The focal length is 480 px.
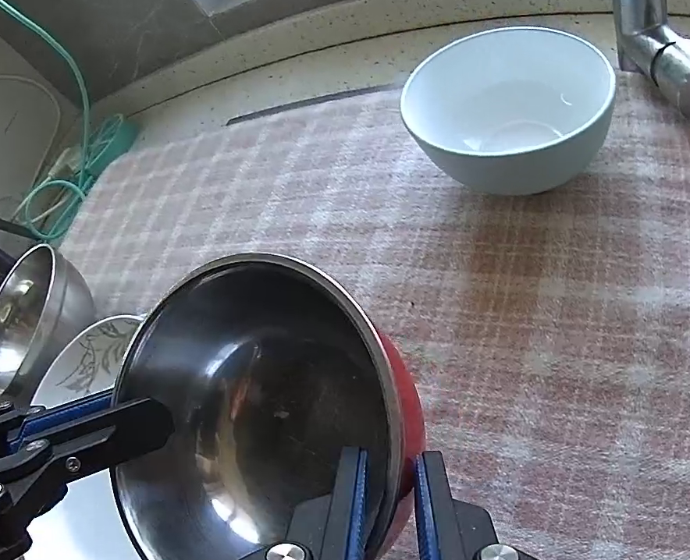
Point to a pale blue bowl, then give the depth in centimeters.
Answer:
(505, 105), 25.3 centimeters

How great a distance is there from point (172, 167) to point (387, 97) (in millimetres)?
222

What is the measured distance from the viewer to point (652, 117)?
23.7 centimetres

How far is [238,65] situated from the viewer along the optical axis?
0.551 metres

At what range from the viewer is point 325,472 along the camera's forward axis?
150mm

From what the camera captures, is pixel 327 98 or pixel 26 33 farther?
pixel 26 33

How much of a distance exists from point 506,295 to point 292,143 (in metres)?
0.222

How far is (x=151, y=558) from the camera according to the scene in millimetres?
126

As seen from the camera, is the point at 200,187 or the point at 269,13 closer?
the point at 200,187

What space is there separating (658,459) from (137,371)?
8.17 inches

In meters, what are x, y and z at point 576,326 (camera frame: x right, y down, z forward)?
(0.105, 0.019, 0.202)

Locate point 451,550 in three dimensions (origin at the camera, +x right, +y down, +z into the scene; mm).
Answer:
(18, 48, 74)

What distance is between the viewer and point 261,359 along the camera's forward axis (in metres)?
0.170

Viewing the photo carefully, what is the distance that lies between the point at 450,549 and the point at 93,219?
1.696ft

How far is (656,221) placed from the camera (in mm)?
207

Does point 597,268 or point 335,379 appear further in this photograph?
point 597,268

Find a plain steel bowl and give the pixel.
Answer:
(30, 322)

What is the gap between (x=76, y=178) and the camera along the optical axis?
0.599m

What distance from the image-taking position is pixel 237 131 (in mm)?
422
